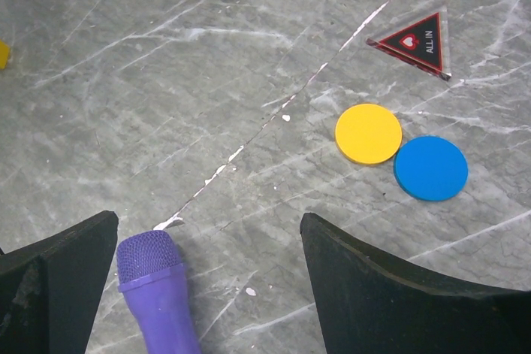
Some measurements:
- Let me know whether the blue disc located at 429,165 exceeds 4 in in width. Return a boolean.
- False
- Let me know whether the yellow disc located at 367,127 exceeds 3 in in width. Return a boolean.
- False
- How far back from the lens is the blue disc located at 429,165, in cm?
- Approx. 24.2 cm
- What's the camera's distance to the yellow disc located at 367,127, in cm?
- Approx. 25.7 cm
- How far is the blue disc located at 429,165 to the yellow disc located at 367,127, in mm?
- Approx. 53 mm
